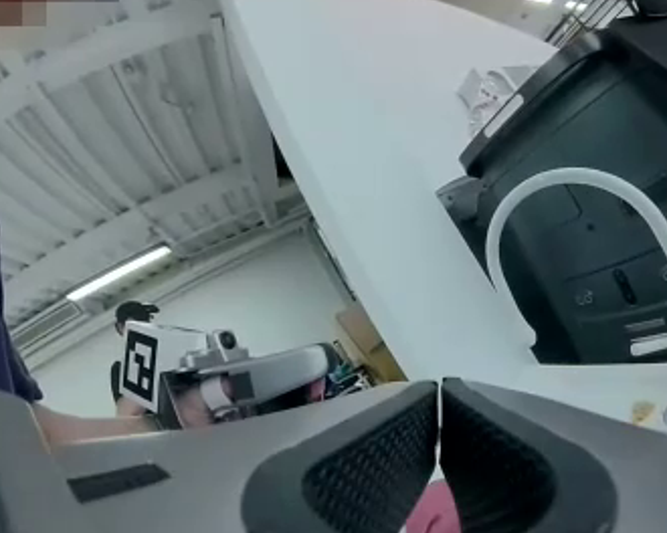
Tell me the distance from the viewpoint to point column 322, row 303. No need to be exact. It's roughly 383 cm from the lens.
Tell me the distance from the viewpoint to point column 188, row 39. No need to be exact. It's roughly 153 cm from the lens.
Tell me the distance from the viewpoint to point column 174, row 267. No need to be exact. It's roughly 404 cm from the lens.
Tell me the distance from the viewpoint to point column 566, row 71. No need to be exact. It's roughly 36 cm from the lens.
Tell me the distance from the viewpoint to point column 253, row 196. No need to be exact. It's roughly 329 cm from the lens.
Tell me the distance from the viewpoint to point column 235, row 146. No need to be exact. It's roughly 266 cm from the lens.
